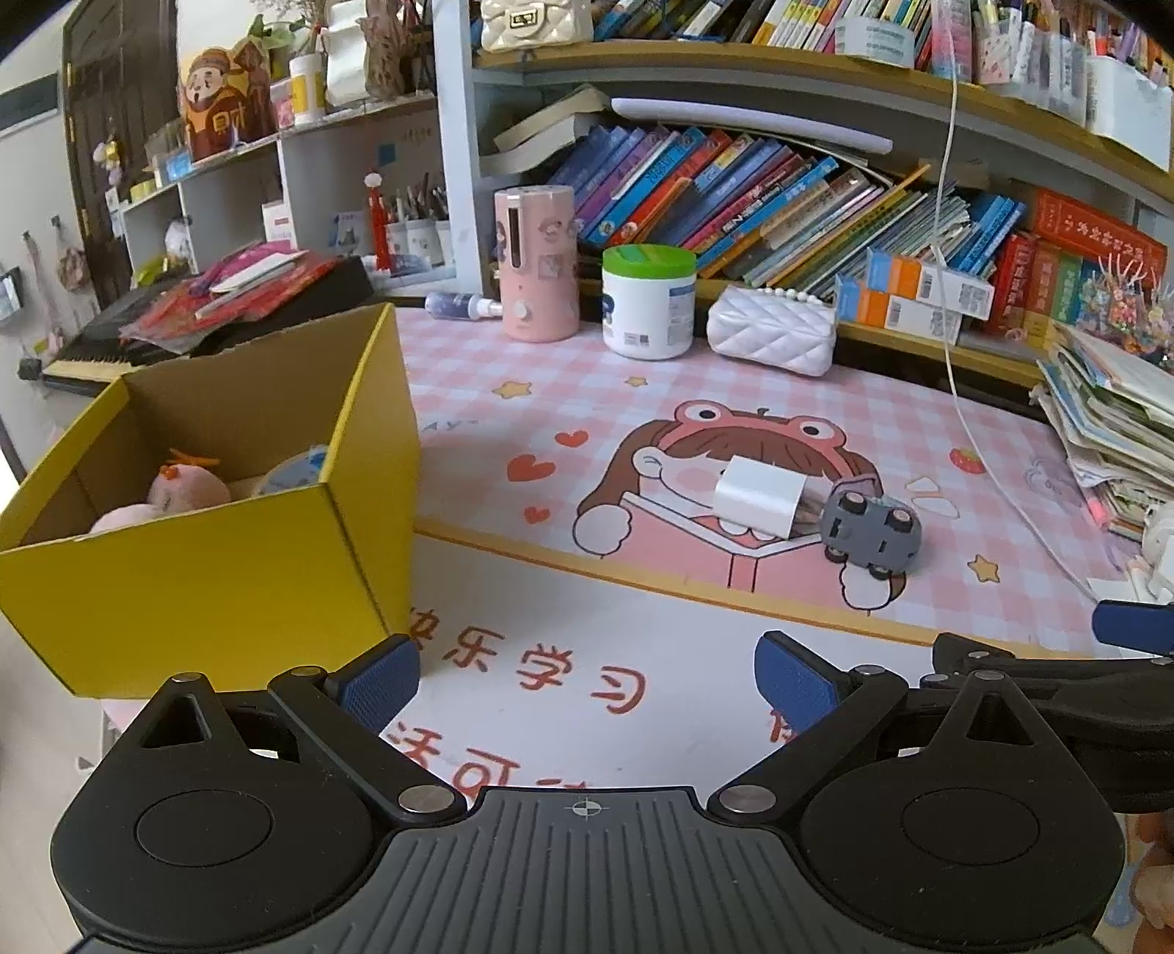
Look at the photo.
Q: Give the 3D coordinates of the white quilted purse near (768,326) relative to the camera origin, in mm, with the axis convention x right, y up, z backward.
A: (162, 164, -462)
